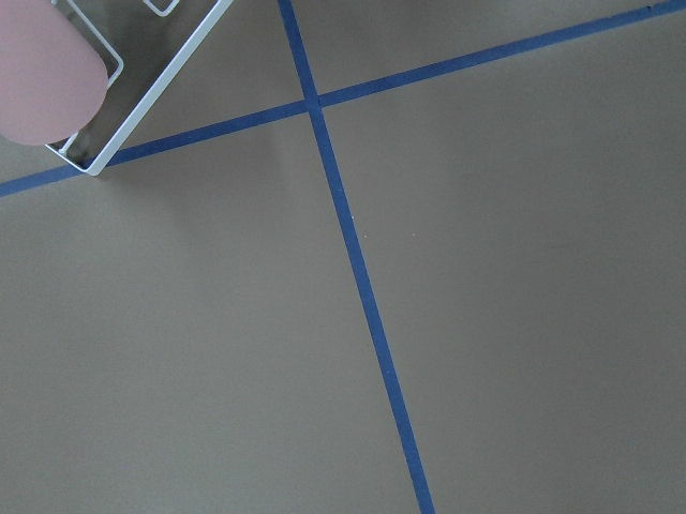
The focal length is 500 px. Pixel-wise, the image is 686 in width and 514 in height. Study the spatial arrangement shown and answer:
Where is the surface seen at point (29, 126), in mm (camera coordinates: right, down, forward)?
(-181, -77, 286)

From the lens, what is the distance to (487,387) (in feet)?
1.185

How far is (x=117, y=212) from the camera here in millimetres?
365

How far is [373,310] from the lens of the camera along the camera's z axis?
363mm

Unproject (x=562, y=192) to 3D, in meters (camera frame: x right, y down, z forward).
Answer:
(0.161, -0.050, 0.368)

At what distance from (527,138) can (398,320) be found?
0.166 metres

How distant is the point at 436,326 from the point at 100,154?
10.63 inches

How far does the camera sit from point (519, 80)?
14.64 inches

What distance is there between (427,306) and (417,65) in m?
0.179

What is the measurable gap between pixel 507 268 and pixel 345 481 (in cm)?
19.4

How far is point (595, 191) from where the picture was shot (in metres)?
0.368

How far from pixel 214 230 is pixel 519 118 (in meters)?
0.240

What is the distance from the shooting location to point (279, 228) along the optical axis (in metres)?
0.365

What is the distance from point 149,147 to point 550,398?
34.5cm

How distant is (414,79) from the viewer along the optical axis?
0.371m

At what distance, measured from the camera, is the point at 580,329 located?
1.193 feet

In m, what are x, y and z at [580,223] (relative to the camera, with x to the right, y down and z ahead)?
(0.174, -0.027, 0.367)

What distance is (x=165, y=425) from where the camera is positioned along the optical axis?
0.358 m
